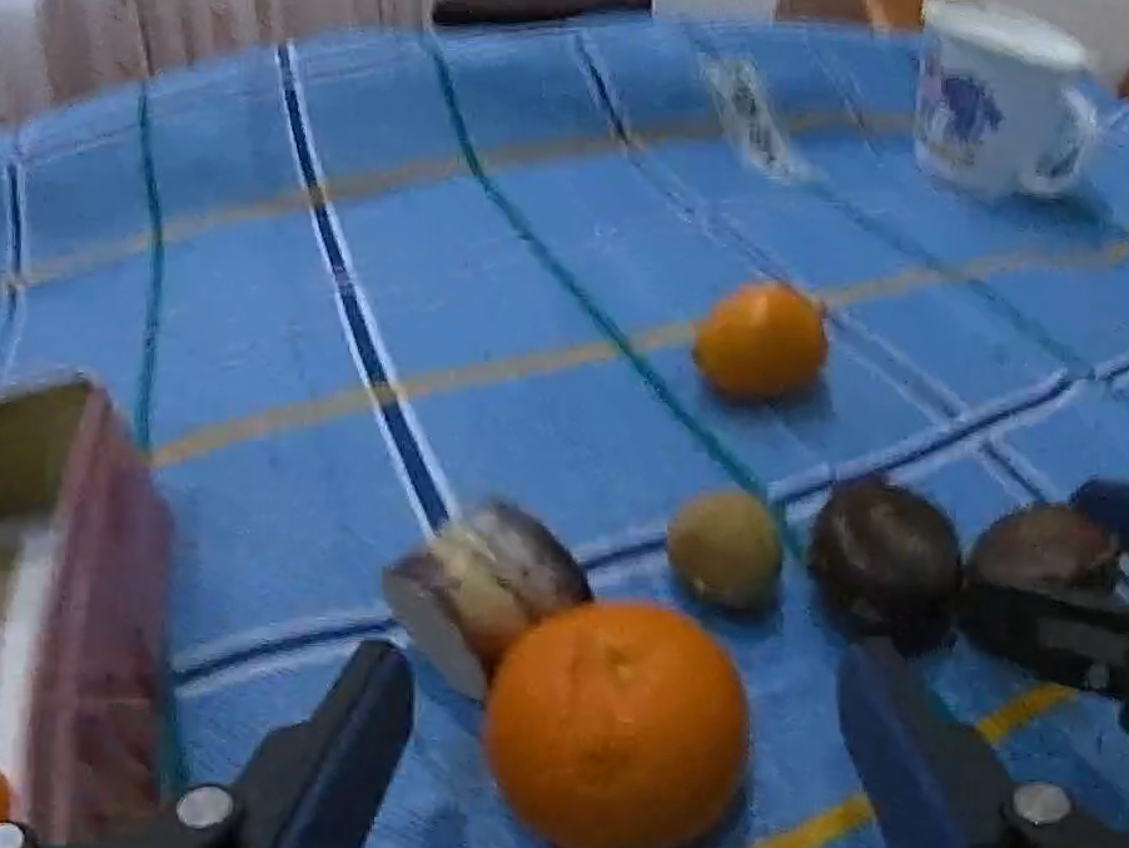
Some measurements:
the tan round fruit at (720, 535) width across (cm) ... 2.5
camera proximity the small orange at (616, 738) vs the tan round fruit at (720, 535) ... small orange
